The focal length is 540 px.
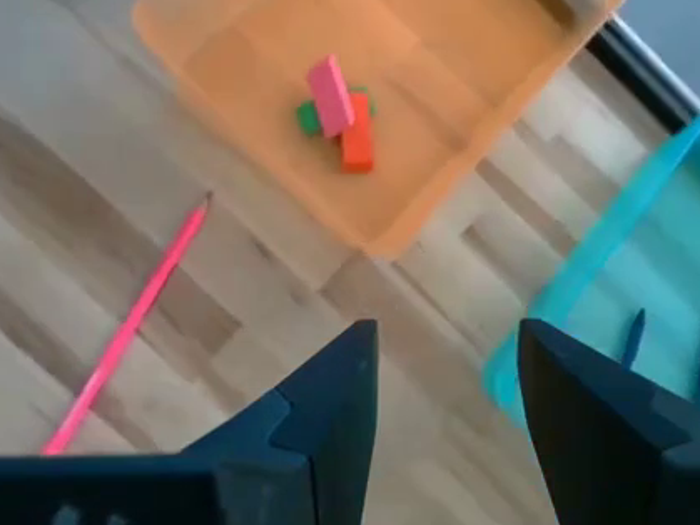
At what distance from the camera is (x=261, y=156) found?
1.138 feet

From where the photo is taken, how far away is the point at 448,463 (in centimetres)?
34.1

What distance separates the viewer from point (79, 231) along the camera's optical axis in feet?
1.06

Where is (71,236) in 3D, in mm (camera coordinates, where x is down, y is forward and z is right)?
(-15, 324, -158)

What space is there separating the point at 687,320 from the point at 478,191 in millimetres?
187

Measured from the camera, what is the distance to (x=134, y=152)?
1.099 feet

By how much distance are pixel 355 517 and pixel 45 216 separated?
304 mm

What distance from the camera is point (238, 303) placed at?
33.3cm

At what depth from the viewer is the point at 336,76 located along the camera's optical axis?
0.33 metres

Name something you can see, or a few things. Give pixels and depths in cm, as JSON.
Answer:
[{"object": "orange-red eraser", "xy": [358, 144], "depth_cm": 34.2}, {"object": "orange bin", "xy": [360, 62], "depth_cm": 36.4}]

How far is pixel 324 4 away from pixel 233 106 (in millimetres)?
97

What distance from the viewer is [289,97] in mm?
354

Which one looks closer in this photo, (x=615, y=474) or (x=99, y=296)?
(x=615, y=474)

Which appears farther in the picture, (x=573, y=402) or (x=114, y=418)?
(x=114, y=418)

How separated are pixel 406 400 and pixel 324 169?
156 millimetres

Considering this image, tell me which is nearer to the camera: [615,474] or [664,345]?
[615,474]

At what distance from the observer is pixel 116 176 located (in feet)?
1.09

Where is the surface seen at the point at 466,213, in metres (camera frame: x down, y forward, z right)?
(-0.034, 0.364, 0.081)
